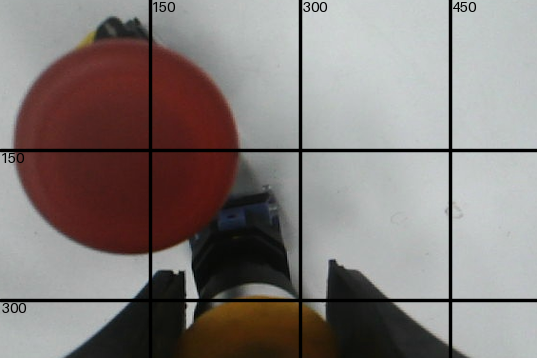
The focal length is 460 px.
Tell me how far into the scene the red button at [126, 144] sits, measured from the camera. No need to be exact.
roughly 79 millimetres

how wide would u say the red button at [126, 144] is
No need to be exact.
roughly 38 millimetres

